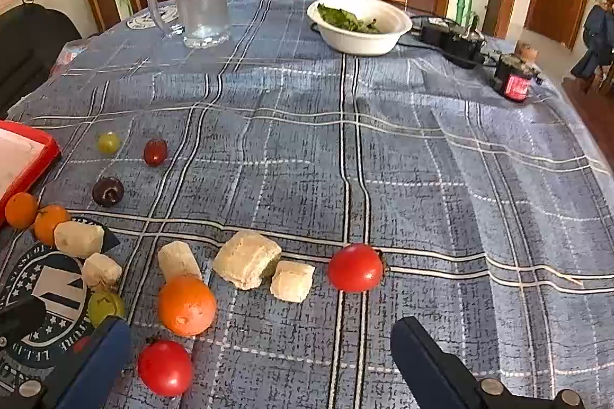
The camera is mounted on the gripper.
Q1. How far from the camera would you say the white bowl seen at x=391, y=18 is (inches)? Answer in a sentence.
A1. The white bowl seen at x=391, y=18 lies at roughly 15 inches from the camera.

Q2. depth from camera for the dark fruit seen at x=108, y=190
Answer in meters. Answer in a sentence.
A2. The z-distance from the camera to the dark fruit seen at x=108, y=190 is 0.25 meters.

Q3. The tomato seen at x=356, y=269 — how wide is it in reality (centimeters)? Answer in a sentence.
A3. The width across the tomato seen at x=356, y=269 works out to 3 centimeters.

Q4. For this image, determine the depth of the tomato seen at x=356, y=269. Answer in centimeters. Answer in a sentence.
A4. The tomato seen at x=356, y=269 is at a depth of 19 centimeters.

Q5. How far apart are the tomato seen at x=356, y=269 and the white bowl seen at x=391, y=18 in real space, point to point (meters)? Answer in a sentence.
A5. The tomato seen at x=356, y=269 and the white bowl seen at x=391, y=18 are 0.41 meters apart.

